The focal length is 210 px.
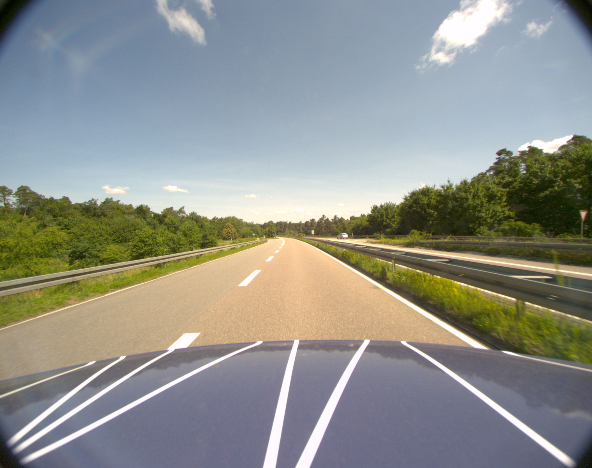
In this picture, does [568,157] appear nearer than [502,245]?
No

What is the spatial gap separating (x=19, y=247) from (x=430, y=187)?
51676 mm

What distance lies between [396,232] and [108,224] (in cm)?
6353

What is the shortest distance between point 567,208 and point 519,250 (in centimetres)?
2199

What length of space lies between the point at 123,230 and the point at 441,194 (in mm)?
61019

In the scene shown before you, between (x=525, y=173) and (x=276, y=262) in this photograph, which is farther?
(x=525, y=173)

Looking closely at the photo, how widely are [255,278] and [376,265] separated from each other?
16.3ft

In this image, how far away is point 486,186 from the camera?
25444mm

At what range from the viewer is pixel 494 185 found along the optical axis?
1117 inches

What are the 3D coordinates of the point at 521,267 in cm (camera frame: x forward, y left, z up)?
(799, -862, -120)

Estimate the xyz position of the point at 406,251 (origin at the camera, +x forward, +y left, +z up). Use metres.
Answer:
(15.47, -8.11, -1.13)

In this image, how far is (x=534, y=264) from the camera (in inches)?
332

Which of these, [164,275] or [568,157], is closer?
[164,275]

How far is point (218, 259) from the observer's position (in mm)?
15145

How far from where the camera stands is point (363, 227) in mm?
53700

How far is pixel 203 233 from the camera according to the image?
52382 millimetres

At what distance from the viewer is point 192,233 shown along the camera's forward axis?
4608 centimetres

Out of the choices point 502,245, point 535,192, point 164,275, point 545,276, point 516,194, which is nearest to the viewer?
point 545,276

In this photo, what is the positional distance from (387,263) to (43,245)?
37990mm

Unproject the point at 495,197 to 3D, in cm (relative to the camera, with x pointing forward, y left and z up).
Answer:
(2469, -2358, 464)

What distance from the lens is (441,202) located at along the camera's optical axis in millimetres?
27599

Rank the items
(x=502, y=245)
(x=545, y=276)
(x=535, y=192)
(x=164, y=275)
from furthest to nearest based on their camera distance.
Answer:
1. (x=535, y=192)
2. (x=502, y=245)
3. (x=164, y=275)
4. (x=545, y=276)

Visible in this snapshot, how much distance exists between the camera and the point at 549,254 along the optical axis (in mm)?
8324
